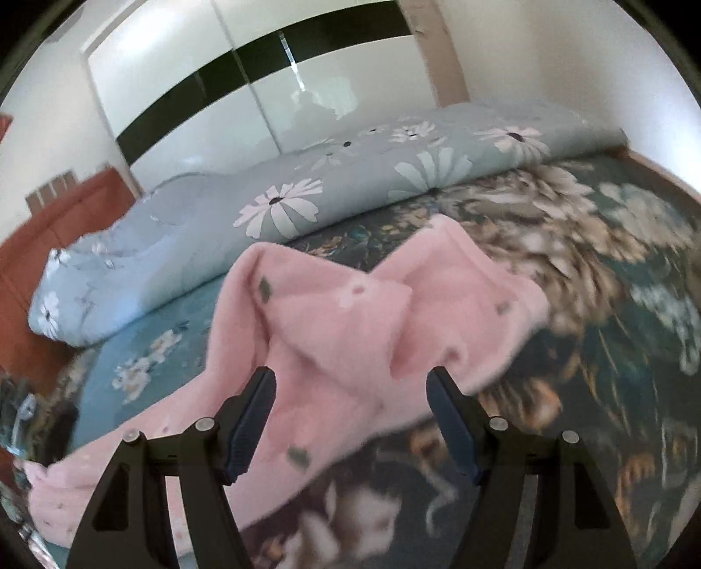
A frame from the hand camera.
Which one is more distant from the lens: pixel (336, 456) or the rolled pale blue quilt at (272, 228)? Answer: the rolled pale blue quilt at (272, 228)
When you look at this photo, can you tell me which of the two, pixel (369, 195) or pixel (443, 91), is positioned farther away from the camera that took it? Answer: pixel (443, 91)
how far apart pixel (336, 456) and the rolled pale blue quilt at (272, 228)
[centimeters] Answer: 36.4 cm
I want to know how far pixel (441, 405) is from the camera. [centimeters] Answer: 9.2 cm
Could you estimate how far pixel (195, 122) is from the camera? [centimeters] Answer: 120.5 cm
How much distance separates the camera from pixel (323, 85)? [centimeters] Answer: 117.7 cm
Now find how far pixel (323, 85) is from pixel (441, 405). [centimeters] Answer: 167.6 cm
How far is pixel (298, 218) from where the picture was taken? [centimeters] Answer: 41.8 cm
